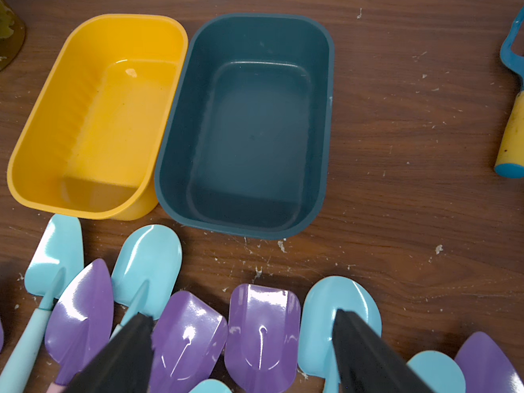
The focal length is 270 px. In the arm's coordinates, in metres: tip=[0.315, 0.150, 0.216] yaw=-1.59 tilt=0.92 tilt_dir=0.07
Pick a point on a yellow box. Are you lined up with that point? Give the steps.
Yellow box: pixel (83, 158)
Going straight down, the gripper lands at: (258, 323)
Error right in the picture: about -0.231 m
Error up in the picture: about 0.182 m
Picture right, in the arm's axes = (cos(yaw), sin(yaw)) = (cos(-1.59), sin(-1.59)) = (-0.019, -1.000)
Picture up, in the arm's axes = (-sin(yaw), cos(yaw)) = (1.000, -0.019)
Move = error right * picture right + error up * picture up = -0.231 * (-0.019, -1.000) + 0.182 * (1.000, -0.019) = (0.186, 0.228) m
New position = tip + move = (0.315, 0.150) + (0.186, 0.228) = (0.501, 0.378) m
Length of the move = sqrt(0.186^2 + 0.228^2) = 0.294 m
Lined up (within 0.02 m)? 0.294 >= 0.02, so no
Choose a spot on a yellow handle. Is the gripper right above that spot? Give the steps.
Yellow handle: pixel (511, 165)
Going straight down, the gripper lands at: (258, 323)
Error right in the picture: about 0.270 m
Error up in the picture: about 0.142 m
Picture right, in the arm's axes = (cos(yaw), sin(yaw)) = (cos(-1.59), sin(-1.59)) = (-0.019, -1.000)
Picture up, in the arm's axes = (-sin(yaw), cos(yaw)) = (1.000, -0.019)
Move = error right * picture right + error up * picture up = 0.270 * (-0.019, -1.000) + 0.142 * (1.000, -0.019) = (0.137, -0.273) m
New position = tip + move = (0.315, 0.150) + (0.137, -0.273) = (0.452, -0.123) m
Length of the move = sqrt(0.137^2 + (-0.273)^2) = 0.305 m
Lined up (within 0.02 m)? 0.305 >= 0.02, so no
